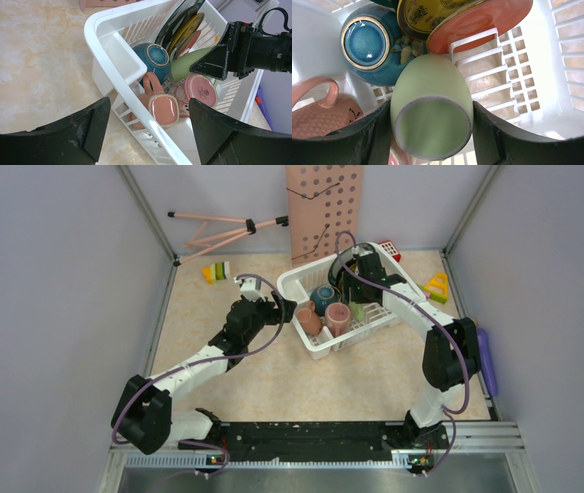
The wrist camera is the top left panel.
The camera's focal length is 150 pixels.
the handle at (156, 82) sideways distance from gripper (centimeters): right: 1.3
